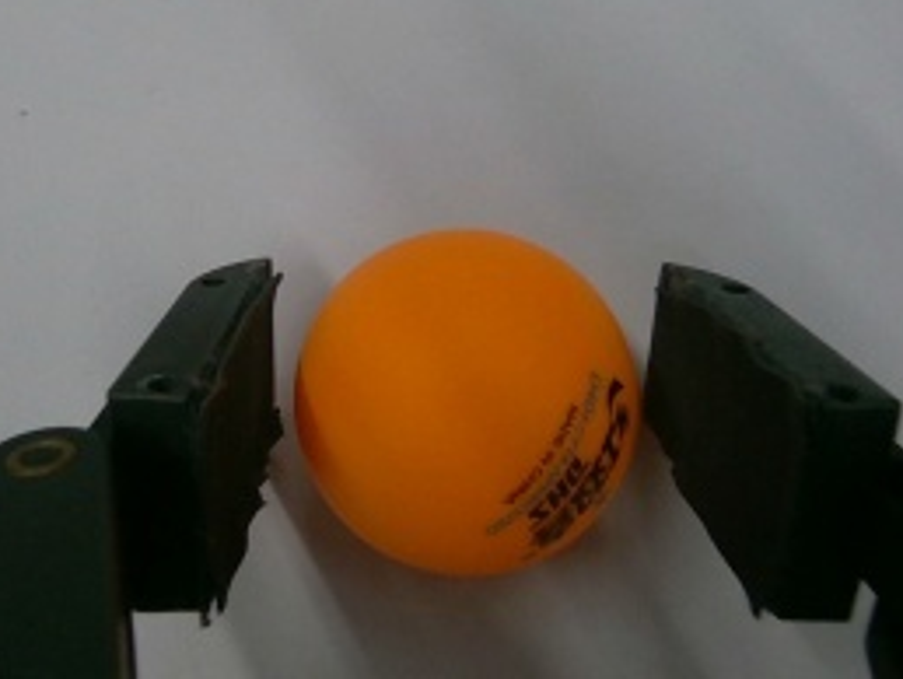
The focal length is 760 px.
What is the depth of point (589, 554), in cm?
10.2
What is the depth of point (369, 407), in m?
0.08
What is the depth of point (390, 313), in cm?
8.0
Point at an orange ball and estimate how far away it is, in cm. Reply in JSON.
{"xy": [467, 393], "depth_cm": 7.4}
